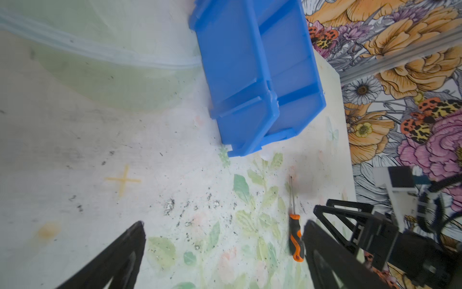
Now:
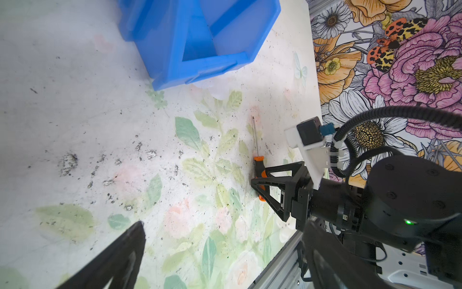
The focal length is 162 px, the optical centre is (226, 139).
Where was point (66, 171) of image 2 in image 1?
[167, 212]
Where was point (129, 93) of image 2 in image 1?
[209, 155]
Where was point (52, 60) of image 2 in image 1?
[172, 134]
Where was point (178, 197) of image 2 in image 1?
[229, 244]
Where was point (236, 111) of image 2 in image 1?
[278, 170]
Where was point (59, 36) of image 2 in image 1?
[178, 118]
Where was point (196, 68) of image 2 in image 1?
[261, 145]
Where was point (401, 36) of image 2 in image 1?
[435, 113]
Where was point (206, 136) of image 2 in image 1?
[254, 191]
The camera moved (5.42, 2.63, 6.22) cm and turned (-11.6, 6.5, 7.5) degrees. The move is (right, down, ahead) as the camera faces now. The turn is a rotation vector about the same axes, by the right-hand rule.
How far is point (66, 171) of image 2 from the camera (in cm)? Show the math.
In image 1: (167, 212)
Lens distortion: small, but non-square pixels can throw off triangulation
Depth ≈ 14.3 cm
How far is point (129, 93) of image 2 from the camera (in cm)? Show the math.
In image 1: (209, 155)
Lens distortion: small
Corrected for the turn = (209, 155) rotated by (11.6, -6.5, -7.5) degrees = (190, 125)
Parallax in x = 190 - 129 = 61 px
Pixels from centre = 190 - 226 = -36 px
Depth = (focal length × move right - pixels from centre × move ahead) / parallax = (162 × 5.42 - (-36) × 6.22) / 61 = (878.04 - (-223.92)) / 61 = 1101.96 / 61 = 18.1 cm
